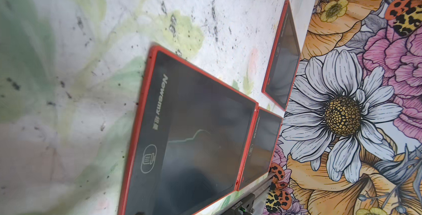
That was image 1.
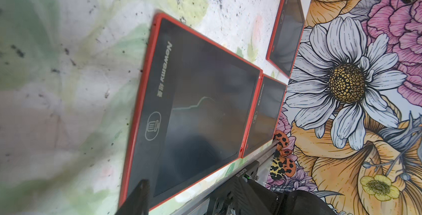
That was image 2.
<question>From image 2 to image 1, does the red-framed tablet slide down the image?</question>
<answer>yes</answer>
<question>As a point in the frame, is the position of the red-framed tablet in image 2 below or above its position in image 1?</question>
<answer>above</answer>
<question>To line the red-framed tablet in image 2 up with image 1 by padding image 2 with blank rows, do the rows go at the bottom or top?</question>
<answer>top</answer>
